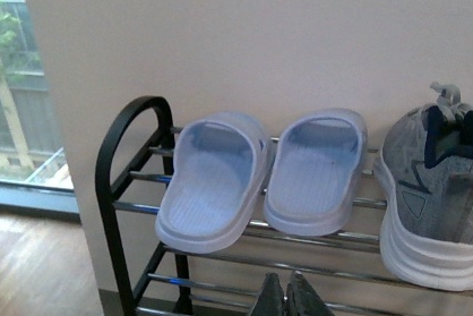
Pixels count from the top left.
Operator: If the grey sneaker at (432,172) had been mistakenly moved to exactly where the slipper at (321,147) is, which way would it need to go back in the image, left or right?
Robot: right
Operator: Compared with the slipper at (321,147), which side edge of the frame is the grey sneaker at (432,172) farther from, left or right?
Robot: left
